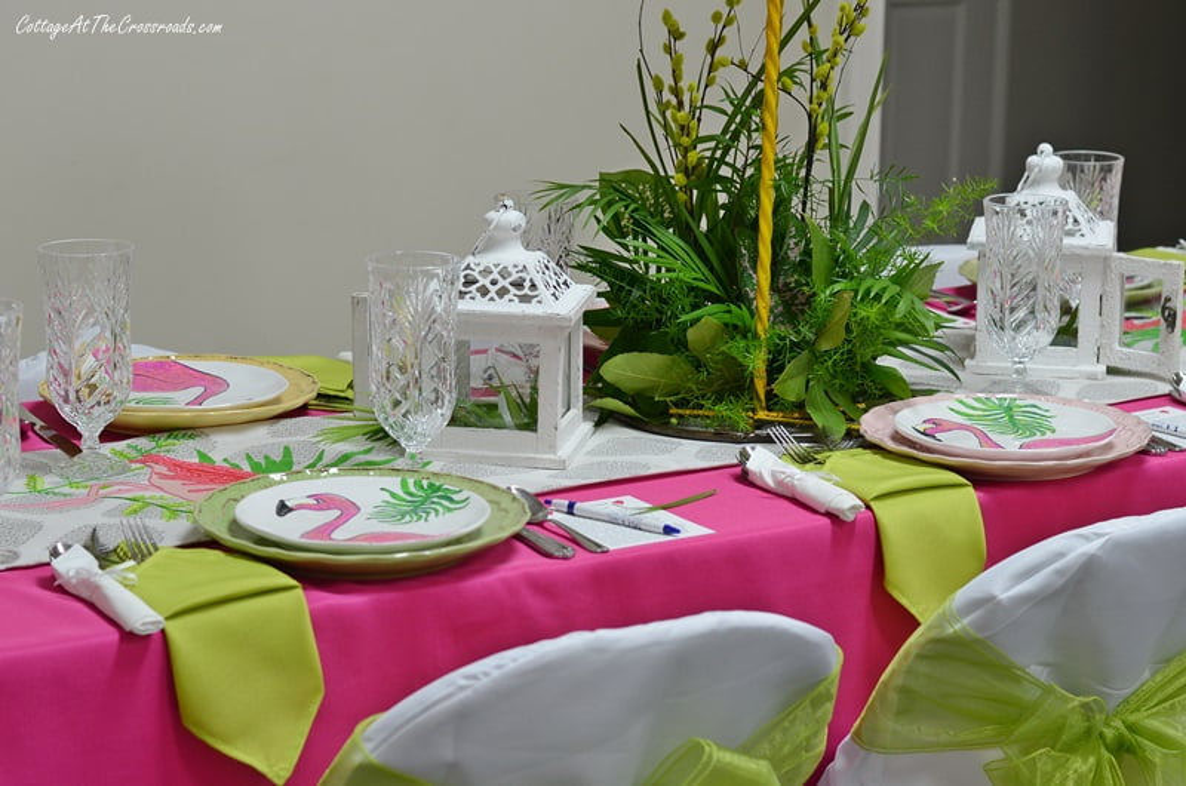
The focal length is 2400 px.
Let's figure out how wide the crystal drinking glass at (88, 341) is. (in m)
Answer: Around 0.07 m across.
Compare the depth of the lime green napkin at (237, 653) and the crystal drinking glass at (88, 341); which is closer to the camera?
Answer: Closer: the lime green napkin
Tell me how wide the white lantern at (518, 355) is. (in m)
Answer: Around 0.11 m, I'd say.
